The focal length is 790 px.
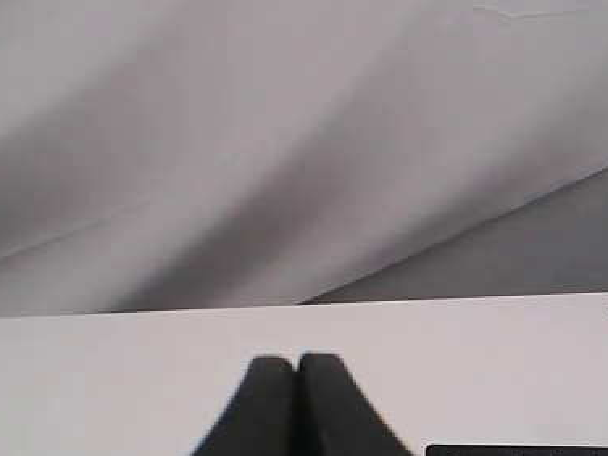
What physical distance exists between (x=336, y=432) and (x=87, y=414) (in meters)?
0.472

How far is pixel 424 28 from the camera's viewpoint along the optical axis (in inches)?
25.53

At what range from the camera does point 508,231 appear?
0.751 metres

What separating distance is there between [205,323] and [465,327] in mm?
193

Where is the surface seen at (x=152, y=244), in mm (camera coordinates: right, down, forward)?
(-145, 15, 754)

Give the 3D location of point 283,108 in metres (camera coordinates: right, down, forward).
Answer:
(-0.018, -0.103, 0.684)

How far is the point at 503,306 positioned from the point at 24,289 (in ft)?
1.568

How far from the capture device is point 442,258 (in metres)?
0.766

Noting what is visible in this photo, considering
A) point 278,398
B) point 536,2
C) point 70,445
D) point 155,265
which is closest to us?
point 278,398

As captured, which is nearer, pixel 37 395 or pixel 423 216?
pixel 37 395

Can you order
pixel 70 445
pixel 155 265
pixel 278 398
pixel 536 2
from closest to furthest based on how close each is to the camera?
1. pixel 278 398
2. pixel 70 445
3. pixel 536 2
4. pixel 155 265

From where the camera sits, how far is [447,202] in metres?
0.731

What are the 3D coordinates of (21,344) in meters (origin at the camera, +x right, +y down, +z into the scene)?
(-0.217, 0.089, 0.607)

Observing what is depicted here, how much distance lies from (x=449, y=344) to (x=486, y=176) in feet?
0.784

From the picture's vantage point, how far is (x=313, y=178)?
720 millimetres

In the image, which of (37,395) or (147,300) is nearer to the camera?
(37,395)

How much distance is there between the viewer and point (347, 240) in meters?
0.754

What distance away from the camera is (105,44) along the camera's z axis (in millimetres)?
658

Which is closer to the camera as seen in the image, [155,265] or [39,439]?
[39,439]

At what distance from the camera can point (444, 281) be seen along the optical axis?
2.539 ft

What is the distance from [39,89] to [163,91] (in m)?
0.108

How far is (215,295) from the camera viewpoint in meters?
0.786

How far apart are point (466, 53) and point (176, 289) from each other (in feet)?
1.151
